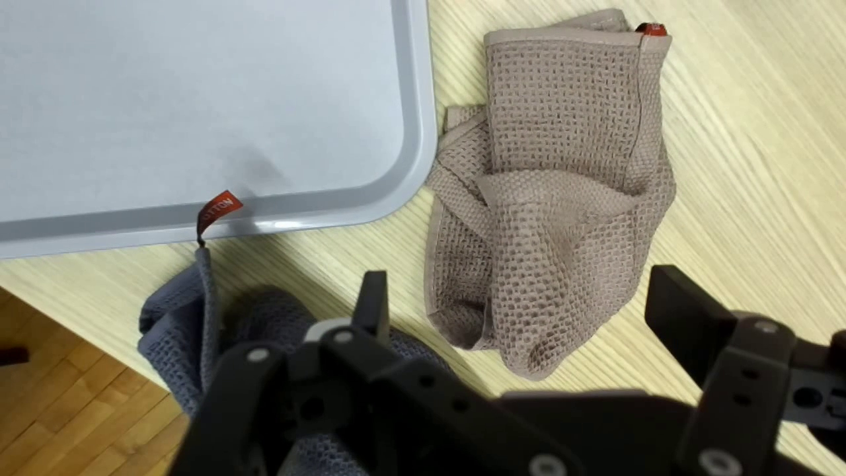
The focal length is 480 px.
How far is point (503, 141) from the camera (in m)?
0.263
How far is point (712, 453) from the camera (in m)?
0.070
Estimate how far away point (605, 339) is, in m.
0.359
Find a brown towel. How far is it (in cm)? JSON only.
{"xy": [569, 131], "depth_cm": 26.1}
